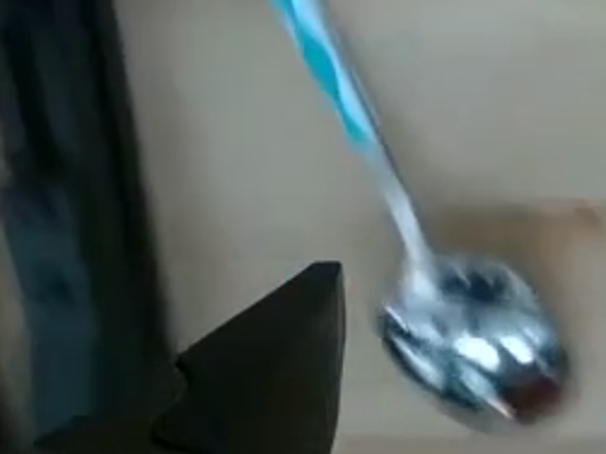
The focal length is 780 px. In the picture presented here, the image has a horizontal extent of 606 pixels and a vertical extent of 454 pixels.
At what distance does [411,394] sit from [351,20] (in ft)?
0.29

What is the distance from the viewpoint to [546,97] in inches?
6.09

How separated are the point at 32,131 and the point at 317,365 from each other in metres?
0.11

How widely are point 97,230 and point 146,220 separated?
16 mm

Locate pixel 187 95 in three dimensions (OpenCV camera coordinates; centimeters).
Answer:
(-2.5, -3.0, 18.1)

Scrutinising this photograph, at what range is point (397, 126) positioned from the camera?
0.552 ft

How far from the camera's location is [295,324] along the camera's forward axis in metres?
0.09

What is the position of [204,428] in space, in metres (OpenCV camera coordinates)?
(-0.007, 0.016, 0.066)

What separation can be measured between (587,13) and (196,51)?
0.09m

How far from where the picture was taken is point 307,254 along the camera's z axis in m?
0.19

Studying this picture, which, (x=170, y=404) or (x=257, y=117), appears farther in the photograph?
(x=257, y=117)

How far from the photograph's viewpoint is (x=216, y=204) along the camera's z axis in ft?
0.62

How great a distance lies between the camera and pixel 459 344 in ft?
0.56

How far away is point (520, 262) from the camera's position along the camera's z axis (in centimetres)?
16.9

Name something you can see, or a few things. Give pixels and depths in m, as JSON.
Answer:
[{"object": "teal-handled spoon", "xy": [474, 339], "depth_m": 0.170}]

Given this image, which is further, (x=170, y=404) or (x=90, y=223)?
(x=90, y=223)

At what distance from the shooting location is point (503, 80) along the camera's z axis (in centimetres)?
15.7

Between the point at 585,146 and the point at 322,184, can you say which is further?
the point at 322,184
